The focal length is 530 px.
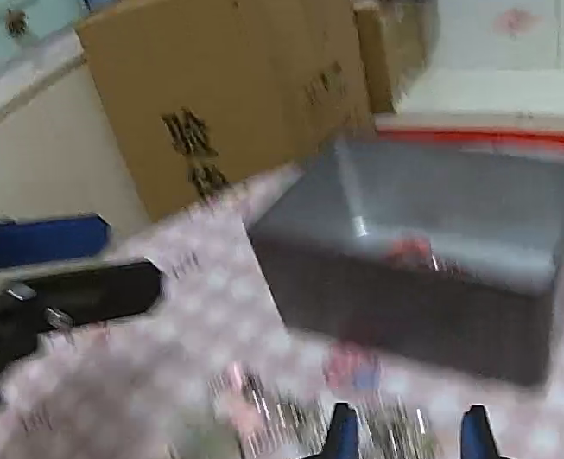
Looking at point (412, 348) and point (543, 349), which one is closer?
point (543, 349)

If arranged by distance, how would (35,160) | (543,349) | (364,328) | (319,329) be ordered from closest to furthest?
(543,349)
(364,328)
(319,329)
(35,160)

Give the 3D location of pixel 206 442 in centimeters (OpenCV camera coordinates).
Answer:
(-3.9, 9.8, 23.8)

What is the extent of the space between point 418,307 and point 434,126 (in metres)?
1.04

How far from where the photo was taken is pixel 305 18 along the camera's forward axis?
2.892 ft

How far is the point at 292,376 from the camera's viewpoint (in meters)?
0.26

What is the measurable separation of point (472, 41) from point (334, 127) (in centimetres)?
59.8

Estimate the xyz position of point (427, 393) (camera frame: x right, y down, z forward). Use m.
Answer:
(0.064, 0.073, 0.224)

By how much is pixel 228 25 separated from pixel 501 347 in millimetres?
729

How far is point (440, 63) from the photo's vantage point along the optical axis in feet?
4.58

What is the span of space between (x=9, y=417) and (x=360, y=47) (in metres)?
1.05

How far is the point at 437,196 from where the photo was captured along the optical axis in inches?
11.27

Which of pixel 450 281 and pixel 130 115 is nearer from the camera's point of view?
pixel 450 281

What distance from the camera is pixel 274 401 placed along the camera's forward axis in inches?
9.72

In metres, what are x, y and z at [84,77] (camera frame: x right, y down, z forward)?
(-0.418, -0.314, 1.024)

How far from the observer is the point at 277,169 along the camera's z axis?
0.95 m

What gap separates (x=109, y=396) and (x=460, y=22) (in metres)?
1.33

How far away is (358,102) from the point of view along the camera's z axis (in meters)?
1.09

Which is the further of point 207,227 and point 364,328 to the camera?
point 207,227

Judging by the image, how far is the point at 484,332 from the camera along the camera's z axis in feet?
0.65

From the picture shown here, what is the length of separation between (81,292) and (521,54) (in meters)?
1.40

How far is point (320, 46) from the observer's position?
93.1cm

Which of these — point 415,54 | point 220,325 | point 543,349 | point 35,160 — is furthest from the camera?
point 415,54
